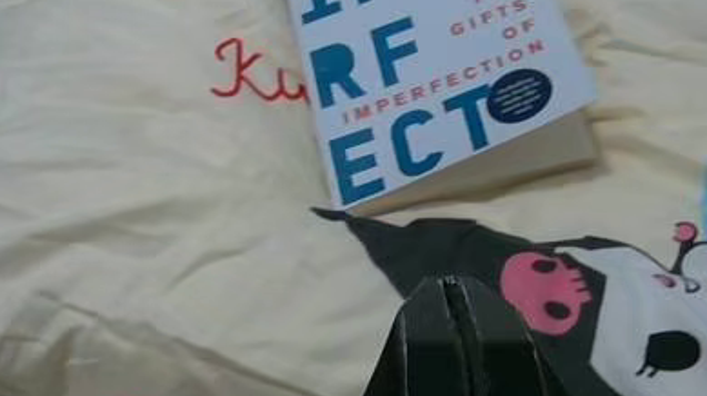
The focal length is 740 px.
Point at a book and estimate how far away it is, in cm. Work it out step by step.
Position in the image: (429, 22)
Opposite edges: (304, 59), (553, 0)
Size in the image = √((553 − 304)² + (59 − 0)²) = 256 px
True size ≈ 13.9 cm
Distance from the camera = focal length × true size / size in the image = 740 × 13.9 / 256 = 40.2 cm
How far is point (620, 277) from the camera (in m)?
0.320
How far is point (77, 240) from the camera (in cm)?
33.7
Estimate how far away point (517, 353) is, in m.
0.084
